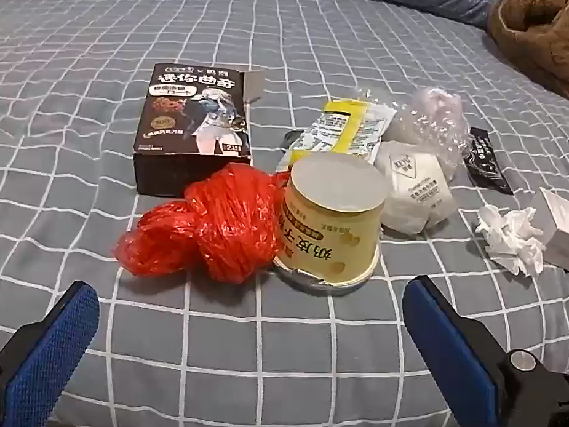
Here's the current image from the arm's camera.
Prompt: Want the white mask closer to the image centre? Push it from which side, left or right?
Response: right

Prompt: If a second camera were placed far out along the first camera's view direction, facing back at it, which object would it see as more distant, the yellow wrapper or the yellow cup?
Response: the yellow cup

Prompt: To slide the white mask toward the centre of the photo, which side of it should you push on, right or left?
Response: right

